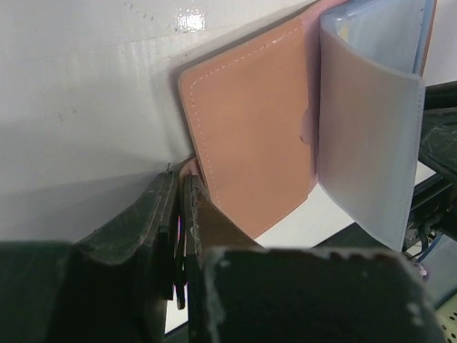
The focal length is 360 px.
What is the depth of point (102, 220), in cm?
14.3
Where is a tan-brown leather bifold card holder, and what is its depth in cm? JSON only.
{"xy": [313, 102], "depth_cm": 16.9}
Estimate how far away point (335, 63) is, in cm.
14.8
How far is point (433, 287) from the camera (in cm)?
52.1
